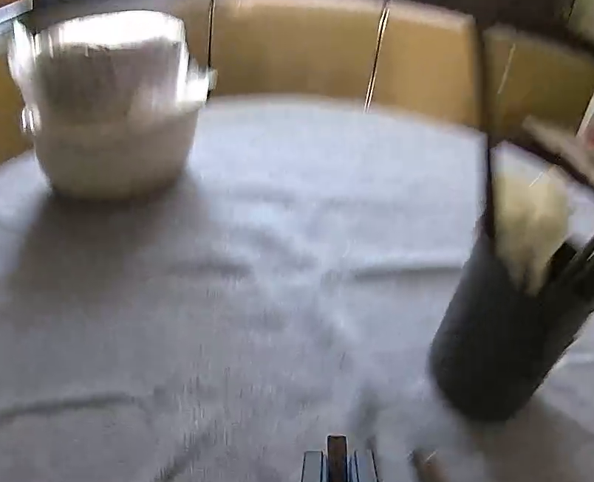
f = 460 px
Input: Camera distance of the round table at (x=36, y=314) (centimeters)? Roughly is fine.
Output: Measured from the camera, the round table at (x=36, y=314) is 29 centimeters away.
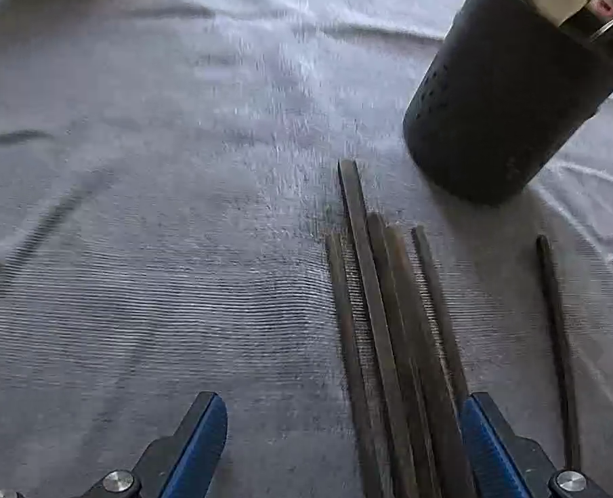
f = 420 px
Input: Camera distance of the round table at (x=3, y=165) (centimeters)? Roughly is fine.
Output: Measured from the camera, the round table at (x=3, y=165) is 16 centimeters away.
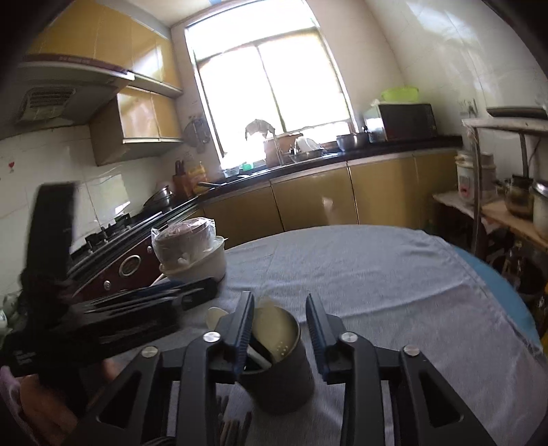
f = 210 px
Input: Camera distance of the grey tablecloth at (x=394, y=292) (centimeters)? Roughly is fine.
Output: Measured from the camera, the grey tablecloth at (x=394, y=292) is 30 centimeters away.
